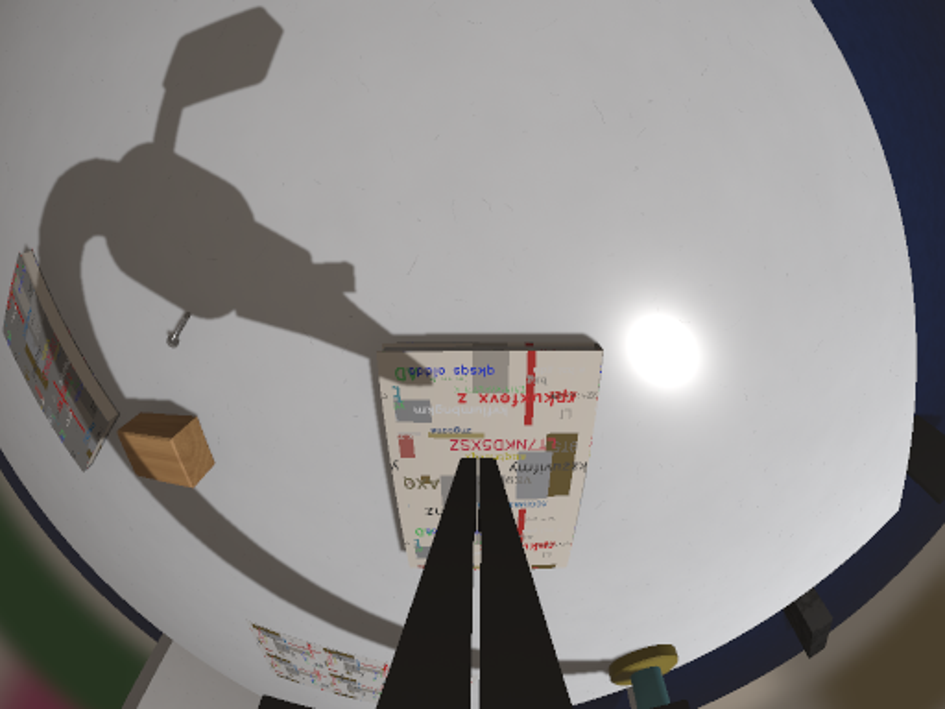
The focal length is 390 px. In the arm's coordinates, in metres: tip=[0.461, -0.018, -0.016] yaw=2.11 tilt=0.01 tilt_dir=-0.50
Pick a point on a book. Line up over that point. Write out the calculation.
Book: pixel (501, 420)
Going straight down, the gripper lands at: (479, 409)
Error right in the image ≈ 0.012 m
Error up in the image ≈ -0.006 m
Image right, in the arm's axes = (cos(yaw), sin(yaw)) = (cos(2.11), sin(2.11)) = (-0.513, 0.858)
Image up, in the arm's axes = (-sin(yaw), cos(yaw)) = (-0.858, -0.513)
Move = error right × image right + error up × image up = 0.012 × (-0.513, 0.858) + (-0.006) × (-0.858, -0.513) = (-0.001, 0.013) m
Goal = tip + move = (0.461, -0.018) + (-0.001, 0.013) = (0.460, -0.005) m
Distance to move = √((-0.001)² + 0.013²) = 0.013 m
Lined up before the move (within 0.02 m)? 0.013 < 0.02, so yes
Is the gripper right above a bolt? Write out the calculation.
Bolt: pixel (176, 335)
Going straight down, the gripper lands at: (479, 409)
Error right in the image ≈ -0.199 m
Error up in the image ≈ 0.041 m
Image right, in the arm's axes = (cos(yaw), sin(yaw)) = (cos(2.11), sin(2.11)) = (-0.513, 0.858)
Image up, in the arm's axes = (-sin(yaw), cos(yaw)) = (-0.858, -0.513)
Move = error right × image right + error up × image up = -0.199 × (-0.513, 0.858) + 0.041 × (-0.858, -0.513) = (0.067, -0.192) m
Goal = tip + move = (0.461, -0.018) + (0.067, -0.192) = (0.528, -0.210) m
Distance to move = √(0.067² + (-0.192)²) = 0.203 m
Lined up (within 0.02 m)? 0.203 ≥ 0.02, so no
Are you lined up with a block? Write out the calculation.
Block: pixel (167, 447)
Going straight down, the gripper lands at: (479, 409)
Error right in the image ≈ -0.214 m
Error up in the image ≈ -0.030 m
Image right, in the arm's axes = (cos(yaw), sin(yaw)) = (cos(2.11), sin(2.11)) = (-0.513, 0.858)
Image up, in the arm's axes = (-sin(yaw), cos(yaw)) = (-0.858, -0.513)
Move = error right × image right + error up × image up = -0.214 × (-0.513, 0.858) + (-0.030) × (-0.858, -0.513) = (0.136, -0.168) m
Goal = tip + move = (0.461, -0.018) + (0.136, -0.168) = (0.597, -0.186) m
Distance to move = √(0.136² + (-0.168)²) = 0.216 m
Lined up (within 0.02 m)? 0.216 ≥ 0.02, so no
